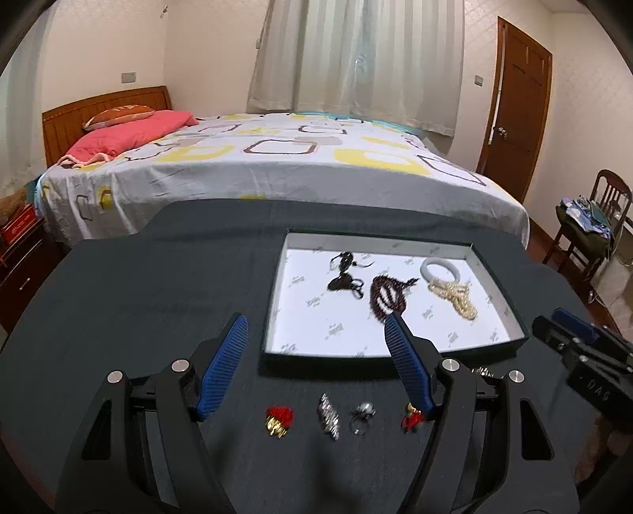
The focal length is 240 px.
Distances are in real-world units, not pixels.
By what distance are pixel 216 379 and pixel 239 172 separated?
56.1 centimetres

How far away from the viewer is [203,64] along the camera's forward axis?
138.7cm

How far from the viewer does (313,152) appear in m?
0.649

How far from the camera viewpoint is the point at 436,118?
60.52 inches

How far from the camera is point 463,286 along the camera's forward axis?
319mm

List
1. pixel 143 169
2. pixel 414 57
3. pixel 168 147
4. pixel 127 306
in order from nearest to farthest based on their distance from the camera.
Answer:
pixel 127 306 → pixel 143 169 → pixel 168 147 → pixel 414 57

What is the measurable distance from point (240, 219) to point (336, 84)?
1.577 meters

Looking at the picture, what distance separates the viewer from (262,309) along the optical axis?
27.9 centimetres

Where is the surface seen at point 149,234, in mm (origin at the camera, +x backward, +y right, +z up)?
(-400, -330, 41)

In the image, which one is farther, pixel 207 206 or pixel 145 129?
pixel 145 129

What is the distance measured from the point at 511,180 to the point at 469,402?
2.699 metres

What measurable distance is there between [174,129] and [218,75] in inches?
32.11

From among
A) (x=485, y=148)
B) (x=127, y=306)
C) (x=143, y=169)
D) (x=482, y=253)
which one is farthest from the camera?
(x=485, y=148)

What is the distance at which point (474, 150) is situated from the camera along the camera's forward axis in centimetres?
170.9

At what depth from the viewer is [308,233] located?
364mm

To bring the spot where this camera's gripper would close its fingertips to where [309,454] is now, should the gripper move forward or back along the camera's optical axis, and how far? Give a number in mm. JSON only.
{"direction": "forward", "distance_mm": 22}

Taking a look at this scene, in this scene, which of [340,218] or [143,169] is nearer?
[340,218]

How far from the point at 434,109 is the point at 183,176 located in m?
1.840

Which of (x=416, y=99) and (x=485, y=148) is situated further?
(x=485, y=148)

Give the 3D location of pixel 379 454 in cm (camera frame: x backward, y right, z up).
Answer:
(-15.2, 5.4, -17.1)

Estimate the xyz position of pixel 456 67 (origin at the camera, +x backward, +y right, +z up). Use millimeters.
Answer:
(-1252, 1111, 1492)

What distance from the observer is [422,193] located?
1.788 feet

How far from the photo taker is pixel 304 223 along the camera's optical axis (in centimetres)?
46.5

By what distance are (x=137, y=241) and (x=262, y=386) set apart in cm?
35.8

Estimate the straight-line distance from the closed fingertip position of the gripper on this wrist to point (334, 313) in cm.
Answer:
15.6

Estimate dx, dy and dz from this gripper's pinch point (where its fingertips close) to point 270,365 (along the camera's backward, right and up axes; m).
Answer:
(-0.089, -0.045, -0.073)

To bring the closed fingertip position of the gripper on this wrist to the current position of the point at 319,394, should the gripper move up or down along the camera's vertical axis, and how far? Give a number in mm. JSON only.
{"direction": "down", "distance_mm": 94}
